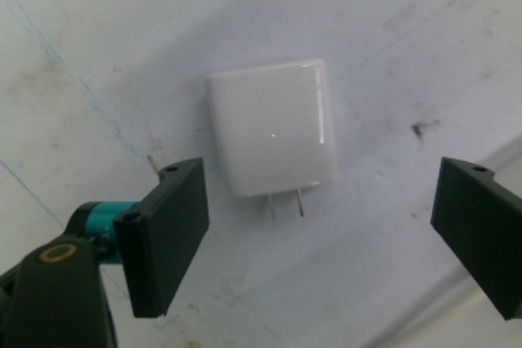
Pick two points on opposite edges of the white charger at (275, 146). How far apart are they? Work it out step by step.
Actual size ≈ 4.9 cm
Opposite edges: (265, 67), (281, 192)
Apparent size = sqrt((281 - 265)^2 + (192 - 67)^2) = 126 px
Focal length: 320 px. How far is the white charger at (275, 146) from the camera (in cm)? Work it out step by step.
Depth = focal length * actual size / apparent size = 320 * 4.9 / 126 = 12.4 cm
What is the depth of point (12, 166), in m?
0.146
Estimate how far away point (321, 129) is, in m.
0.124
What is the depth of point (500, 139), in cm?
15.1
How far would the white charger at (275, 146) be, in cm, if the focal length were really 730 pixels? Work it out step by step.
Depth = focal length * actual size / apparent size = 730 * 4.9 / 126 = 28.4 cm
